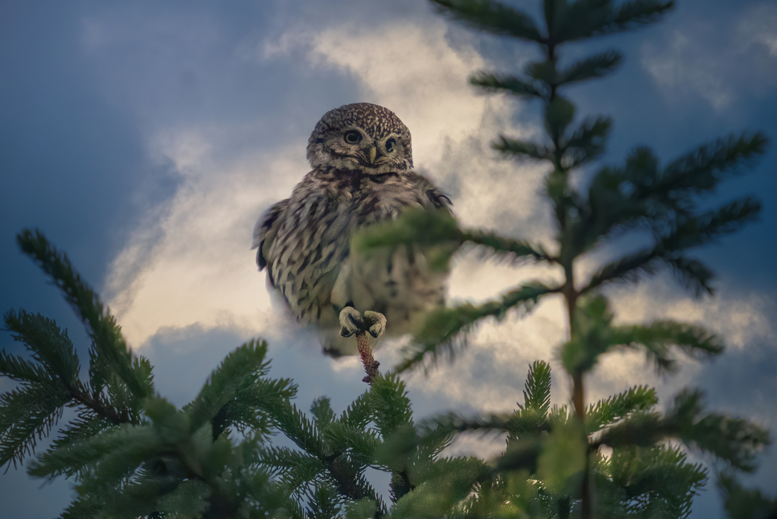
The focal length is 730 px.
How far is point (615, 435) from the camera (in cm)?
29.9
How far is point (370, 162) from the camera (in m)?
0.689
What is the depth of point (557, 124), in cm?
29.3
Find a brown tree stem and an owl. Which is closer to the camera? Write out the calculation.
Brown tree stem: pixel (367, 357), depth ≈ 50.8 cm
Owl: pixel (332, 222), depth ≈ 62.2 cm
Comparison: 50.8 < 62.2
Answer: brown tree stem
